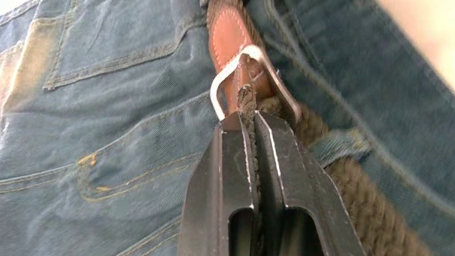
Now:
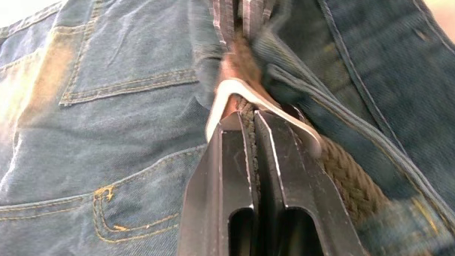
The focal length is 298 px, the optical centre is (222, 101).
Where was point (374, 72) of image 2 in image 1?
[319, 36]
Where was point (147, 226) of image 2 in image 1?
[127, 183]
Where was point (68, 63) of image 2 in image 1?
[49, 51]
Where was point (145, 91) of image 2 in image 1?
[123, 69]
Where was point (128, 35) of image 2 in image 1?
[106, 20]
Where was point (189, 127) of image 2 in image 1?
[164, 94]
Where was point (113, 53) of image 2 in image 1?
[92, 38]
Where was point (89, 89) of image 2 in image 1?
[71, 73]
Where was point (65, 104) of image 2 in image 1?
[49, 88]
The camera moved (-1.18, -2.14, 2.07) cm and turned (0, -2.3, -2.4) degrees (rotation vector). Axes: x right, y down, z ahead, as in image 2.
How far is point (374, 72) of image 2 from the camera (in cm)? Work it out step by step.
In image 1: (319, 36)
Lens distortion: small
With the camera's turn undone = (319, 36) rotated by (0, 2.3, 2.4) degrees = (335, 40)
Disparity in x = 335 − 374 = -39 px
Pixels from centre = 335 − 222 = 113 px
Depth = (focal length × move right − pixels from centre × move ahead) / disparity = (298 × (-1.18) − 113 × 2.07) / (-39) = (-351.64 − 233.91) / (-39) = -585.55 / (-39) = 15.0 cm
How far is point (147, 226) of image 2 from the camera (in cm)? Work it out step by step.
In image 1: (127, 183)
Lens distortion: small
With the camera's turn undone = (127, 183) rotated by (0, 2.3, 2.4) degrees = (137, 178)
Disparity in y = 178 − 226 = -48 px
Pixels from centre = 178 − 101 = 77 px
Depth = (focal length × move down − pixels from centre × move ahead) / disparity = (298 × (-2.14) − 77 × 2.07) / (-48) = (-637.72 − 159.39) / (-48) = -797.11 / (-48) = 16.6 cm
